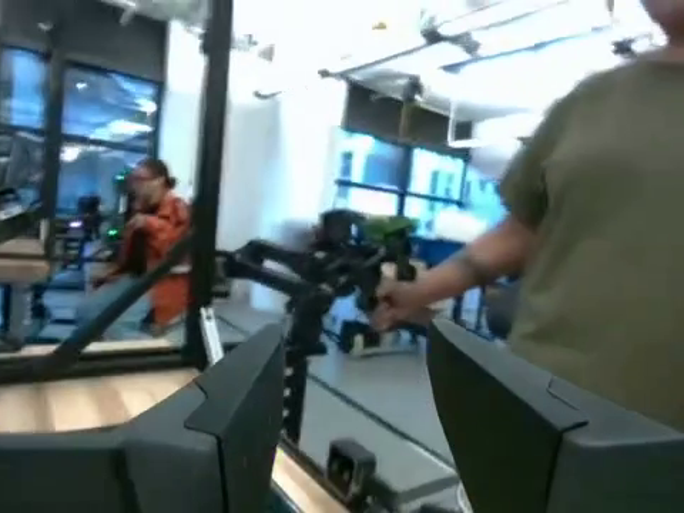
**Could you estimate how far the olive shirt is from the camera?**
0.51 m.

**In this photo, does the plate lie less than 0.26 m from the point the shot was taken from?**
Can't see any plate.

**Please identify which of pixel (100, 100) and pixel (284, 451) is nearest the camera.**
Pixel (284, 451).

